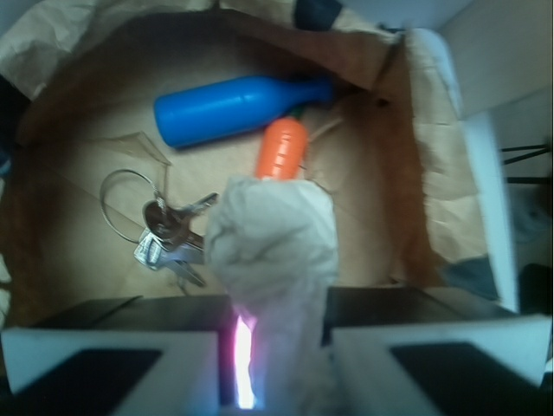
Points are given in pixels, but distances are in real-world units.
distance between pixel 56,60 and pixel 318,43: 0.119 m
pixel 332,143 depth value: 0.214 m
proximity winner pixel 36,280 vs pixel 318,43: pixel 318,43
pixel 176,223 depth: 0.191 m
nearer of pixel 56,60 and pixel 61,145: pixel 56,60
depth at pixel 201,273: 0.197 m
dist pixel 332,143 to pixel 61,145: 0.189 m
